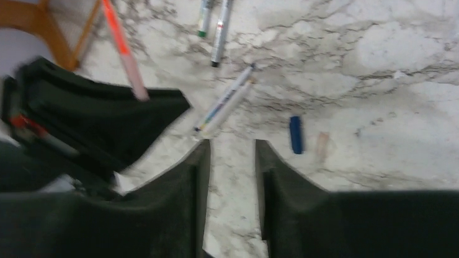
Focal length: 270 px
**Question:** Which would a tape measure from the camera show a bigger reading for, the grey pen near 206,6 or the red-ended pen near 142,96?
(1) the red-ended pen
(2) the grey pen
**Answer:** (2) the grey pen

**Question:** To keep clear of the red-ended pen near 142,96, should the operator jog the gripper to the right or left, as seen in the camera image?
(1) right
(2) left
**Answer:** (1) right

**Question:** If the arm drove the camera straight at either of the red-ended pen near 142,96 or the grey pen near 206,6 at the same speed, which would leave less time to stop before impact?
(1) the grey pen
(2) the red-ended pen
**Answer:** (2) the red-ended pen

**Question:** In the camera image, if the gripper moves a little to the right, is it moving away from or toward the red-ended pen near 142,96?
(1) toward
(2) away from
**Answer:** (2) away from

